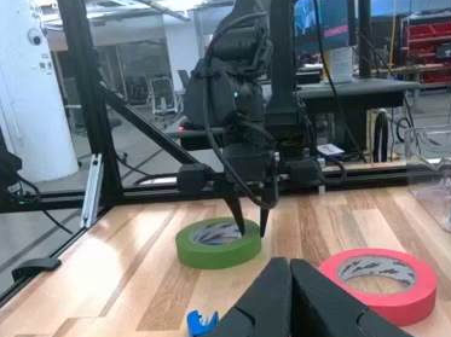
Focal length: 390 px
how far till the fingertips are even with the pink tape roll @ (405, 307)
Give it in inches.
8.2 in.
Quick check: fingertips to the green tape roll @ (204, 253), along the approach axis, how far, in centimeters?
35.6 cm.
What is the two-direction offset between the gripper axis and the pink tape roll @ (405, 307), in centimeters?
Right 12.9 cm, down 15.7 cm.
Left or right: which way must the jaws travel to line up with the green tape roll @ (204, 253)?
Left.
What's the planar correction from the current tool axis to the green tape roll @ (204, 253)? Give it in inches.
Left 2.9 in, down 7.0 in.
